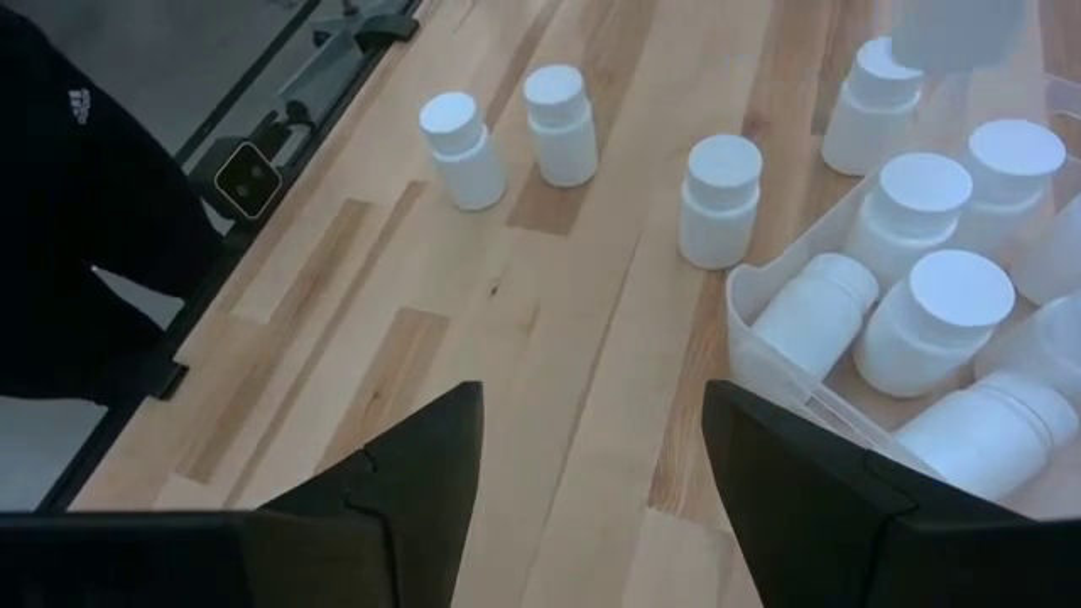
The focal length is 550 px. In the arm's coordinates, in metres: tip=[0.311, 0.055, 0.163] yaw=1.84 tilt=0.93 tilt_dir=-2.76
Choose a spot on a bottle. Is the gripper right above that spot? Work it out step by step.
Bottle: pixel (558, 102)
Where the gripper would land: (623, 546)
Offset right in the image ~ -0.018 m
Offset up in the image ~ 0.227 m
Image right, in the arm's axes = (cos(yaw), sin(yaw)) = (cos(1.84), sin(1.84)) = (-0.266, 0.964)
Image up, in the arm's axes = (-sin(yaw), cos(yaw)) = (-0.964, -0.266)
Move = offset right * image right + offset up * image up = -0.018 * (-0.266, 0.964) + 0.227 * (-0.964, -0.266) = (-0.214, -0.078) m
New position = tip + move = (0.311, 0.055) + (-0.214, -0.078) = (0.097, -0.023) m
Distance to move = sqrt((-0.214)**2 + (-0.078)**2) = 0.228 m
Lined up (within 0.02 m)? 0.228 >= 0.02, so no
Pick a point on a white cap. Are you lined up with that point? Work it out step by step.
White cap: pixel (451, 125)
Where the gripper would land: (623, 546)
Offset right in the image ~ -0.082 m
Offset up in the image ~ 0.220 m
Image right, in the arm's axes = (cos(yaw), sin(yaw)) = (cos(1.84), sin(1.84)) = (-0.266, 0.964)
Image up, in the arm's axes = (-sin(yaw), cos(yaw)) = (-0.964, -0.266)
Move = offset right * image right + offset up * image up = -0.082 * (-0.266, 0.964) + 0.220 * (-0.964, -0.266) = (-0.190, -0.138) m
New position = tip + move = (0.311, 0.055) + (-0.190, -0.138) = (0.121, -0.083) m
Distance to move = sqrt((-0.190)**2 + (-0.138)**2) = 0.235 m
Lined up (within 0.02 m)? 0.235 >= 0.02, so no
